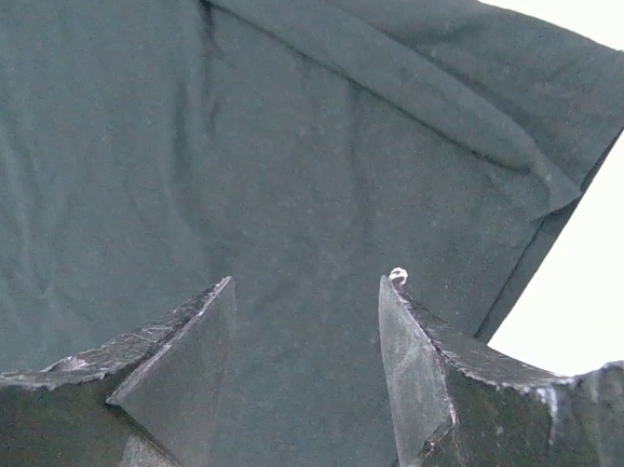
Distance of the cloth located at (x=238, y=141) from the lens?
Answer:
10.7 inches.
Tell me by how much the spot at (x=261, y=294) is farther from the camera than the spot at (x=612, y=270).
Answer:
2.3 inches.
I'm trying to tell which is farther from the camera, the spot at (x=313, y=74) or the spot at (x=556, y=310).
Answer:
The spot at (x=313, y=74).
